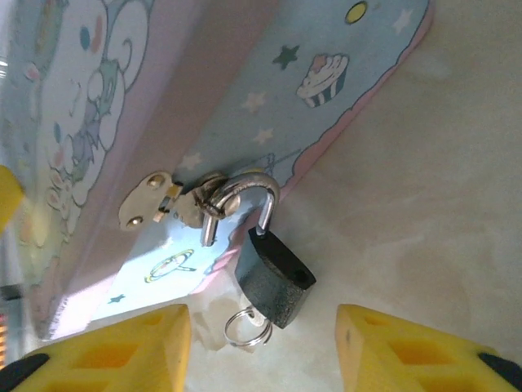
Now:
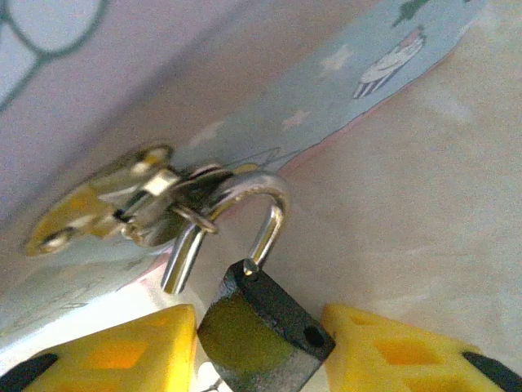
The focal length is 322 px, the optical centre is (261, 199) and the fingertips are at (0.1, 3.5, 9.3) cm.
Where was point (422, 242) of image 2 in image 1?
[416, 190]
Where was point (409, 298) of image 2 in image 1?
[408, 241]
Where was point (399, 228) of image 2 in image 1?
[396, 181]
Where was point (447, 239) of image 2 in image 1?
[437, 186]
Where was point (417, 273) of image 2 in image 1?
[413, 218]
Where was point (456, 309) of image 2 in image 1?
[450, 247]
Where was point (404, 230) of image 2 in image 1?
[401, 183]
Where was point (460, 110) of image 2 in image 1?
[447, 70]
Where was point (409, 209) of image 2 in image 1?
[404, 165]
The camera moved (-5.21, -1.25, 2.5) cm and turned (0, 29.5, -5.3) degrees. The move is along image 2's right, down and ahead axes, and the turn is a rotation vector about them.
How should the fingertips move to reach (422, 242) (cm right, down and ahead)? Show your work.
Match in image 1: (416, 190)
Lens distortion: small
Corrected for the turn = (416, 190) rotated by (0, -29.5, 5.3) degrees = (240, 197)
Parallax in x = 240 − 422 = -182 px
Pixels from centre = 240 − 261 = -21 px
Depth = (focal length × move right − pixels from centre × move ahead) / parallax = (322 × (-5.21) − (-21) × 2.5) / (-182) = (-1677.62 − (-52.5)) / (-182) = -1625.12 / (-182) = 8.9 cm
Right of the camera = (x − centre x) × depth / focal length = (422 − 261) × 8.9 / 322 = 4.5 cm
Down from the camera = (y − centre y) × depth / focal length = (242 − 199) × 8.9 / 322 = 1.2 cm
Offset = (right, down, depth) − fingertips = (4.5, 1.2, 8.9) − (0.1, 3.5, 9.3) = (4.4, -2.3, -0.4) cm
Would the fingertips close on that exact spot? no
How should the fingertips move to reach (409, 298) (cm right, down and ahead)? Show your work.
Match in image 1: (408, 241)
Lens distortion: small
Corrected for the turn = (408, 241) rotated by (0, -29.5, 5.3) degrees = (229, 242)
Parallax in x = 229 − 409 = -180 px
Pixels from centre = 229 − 261 = -32 px
Depth = (focal length × move right − pixels from centre × move ahead) / parallax = (322 × (-5.21) − (-32) × 2.5) / (-180) = (-1677.62 − (-80)) / (-180) = -1597.62 / (-180) = 8.9 cm
Right of the camera = (x − centre x) × depth / focal length = (409 − 261) × 8.9 / 322 = 4.1 cm
Down from the camera = (y − centre y) × depth / focal length = (298 − 199) × 8.9 / 322 = 2.7 cm
Offset = (right, down, depth) − fingertips = (4.1, 2.7, 8.9) − (0.1, 3.5, 9.3) = (4.0, -0.8, -0.4) cm
Would the fingertips close on that exact spot? maybe
